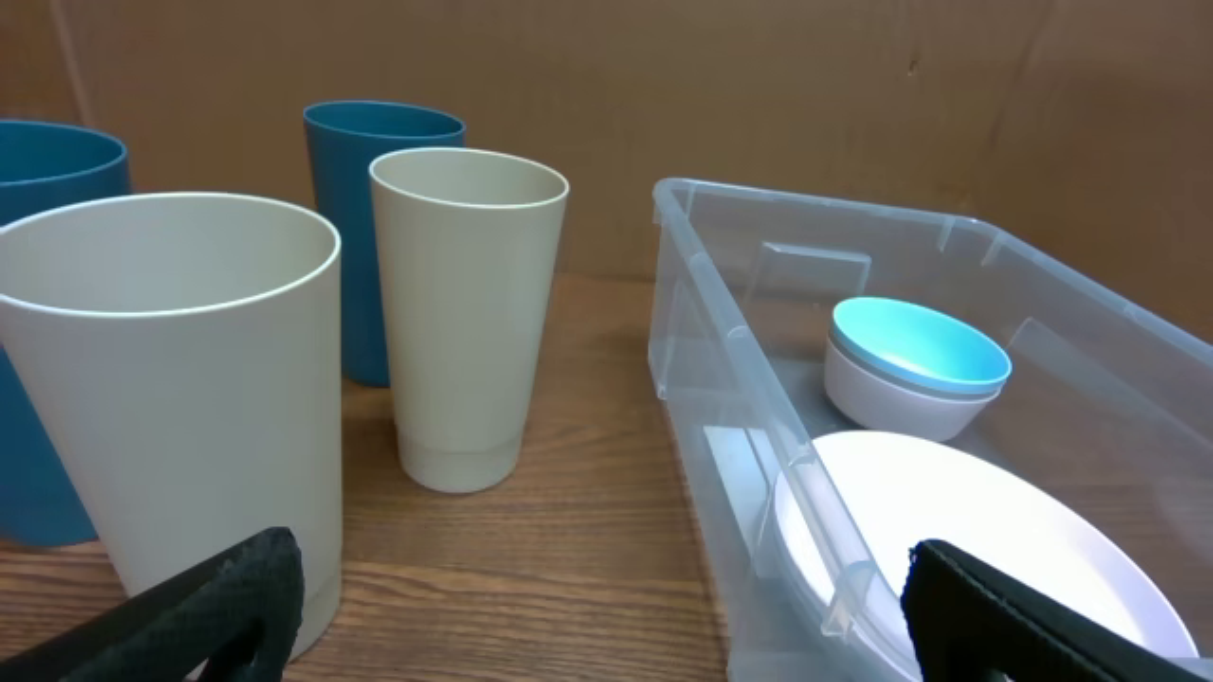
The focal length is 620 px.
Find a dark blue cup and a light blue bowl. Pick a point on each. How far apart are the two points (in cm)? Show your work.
Dark blue cup: at (398, 122), depth ≈ 38.5 cm
Light blue bowl: at (920, 334), depth ≈ 46.3 cm
Difference in the image plane ≈ 39.0 cm
Depth difference = 46.3 - 38.5 = 7.8 cm
Straight-line distance = √(difference in the image plane² + depth difference²) = √(39.0² + 7.8²) = 39.8 cm
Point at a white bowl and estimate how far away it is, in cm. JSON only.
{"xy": [895, 408], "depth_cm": 40.4}
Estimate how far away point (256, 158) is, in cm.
55.4
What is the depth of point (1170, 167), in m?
0.59
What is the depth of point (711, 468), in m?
0.32
